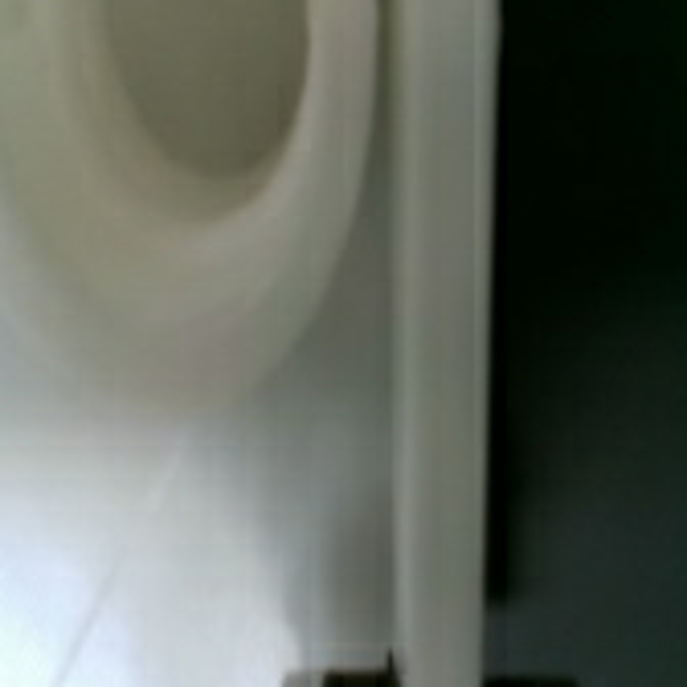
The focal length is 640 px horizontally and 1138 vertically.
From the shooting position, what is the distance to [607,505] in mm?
104

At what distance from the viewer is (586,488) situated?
10.4 cm

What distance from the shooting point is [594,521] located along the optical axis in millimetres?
105

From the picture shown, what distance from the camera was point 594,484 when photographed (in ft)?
0.34
